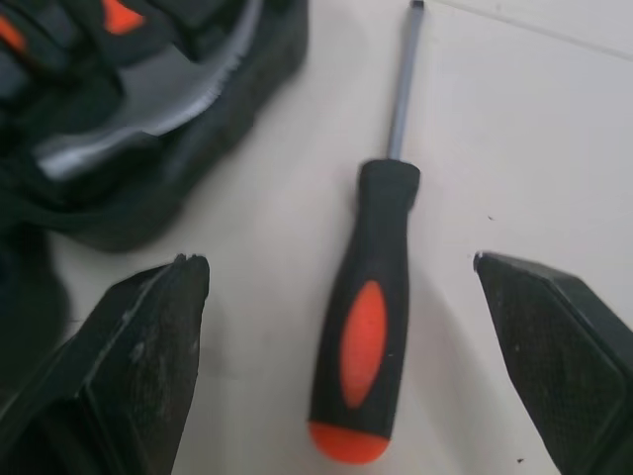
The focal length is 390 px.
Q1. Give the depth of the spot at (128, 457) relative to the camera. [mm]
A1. Roughly 57 millimetres from the viewpoint.

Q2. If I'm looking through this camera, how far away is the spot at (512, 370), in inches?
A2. Roughly 3.2 inches.

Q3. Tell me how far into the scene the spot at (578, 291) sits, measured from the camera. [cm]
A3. Depth: 6.9 centimetres.

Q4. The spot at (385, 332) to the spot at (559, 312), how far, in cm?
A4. Just about 5.9 centimetres.

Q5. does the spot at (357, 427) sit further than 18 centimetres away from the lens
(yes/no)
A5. no

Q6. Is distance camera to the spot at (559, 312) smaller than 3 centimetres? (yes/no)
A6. no

